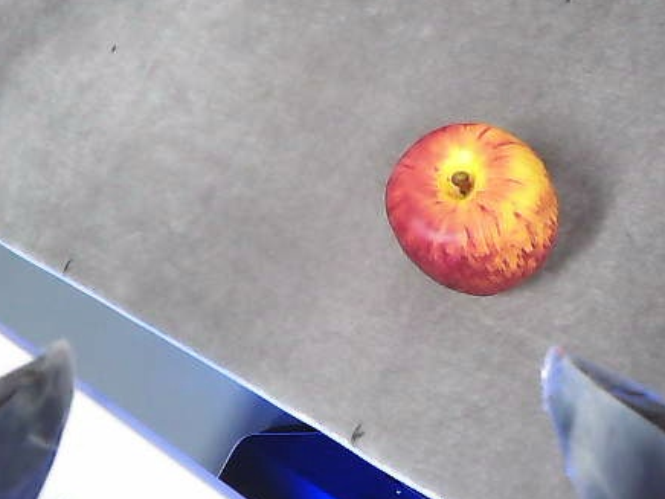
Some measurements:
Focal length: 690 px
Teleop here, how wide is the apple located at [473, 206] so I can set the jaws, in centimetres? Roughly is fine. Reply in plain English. The apple located at [473, 206] measures 7 centimetres across.
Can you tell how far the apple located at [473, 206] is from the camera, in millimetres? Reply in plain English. In this image, the depth of the apple located at [473, 206] is roughly 275 millimetres.
